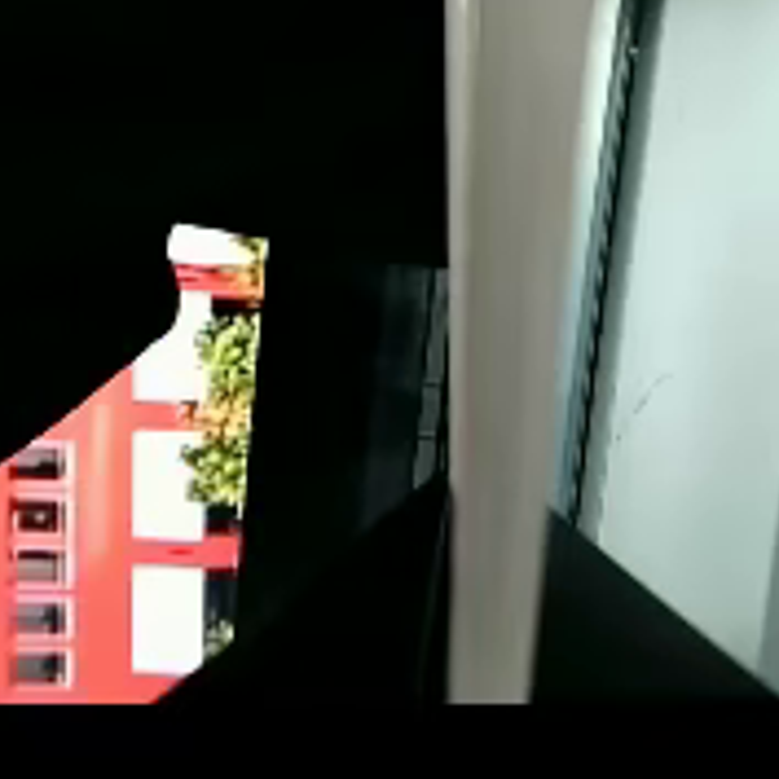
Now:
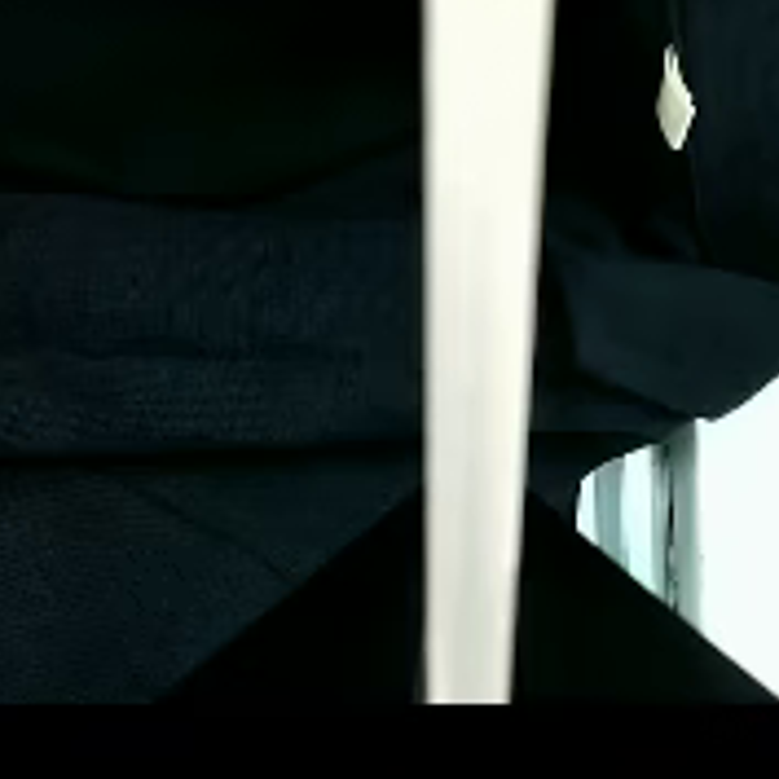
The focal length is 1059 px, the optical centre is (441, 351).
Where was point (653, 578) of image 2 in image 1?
[612, 10]
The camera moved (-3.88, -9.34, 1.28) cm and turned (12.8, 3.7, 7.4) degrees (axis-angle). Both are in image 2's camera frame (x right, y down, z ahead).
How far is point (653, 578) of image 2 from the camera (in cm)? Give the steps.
In image 1: (612, 10)
Lens distortion: small
Corrected for the turn = (612, 10) rotated by (-12.8, -3.7, -7.4) degrees = (508, 245)
Parallax in y = 245 - 578 = -333 px
Pixels from centre = 245 - 351 = -106 px
Depth = (focal length * move down - pixels from centre * move ahead) / parallax = (1059 * (-9.34) - (-106) * 1.28) / (-333) = (-9891.06 - (-135.68)) / (-333) = -9755.38 / (-333) = 29.3 cm
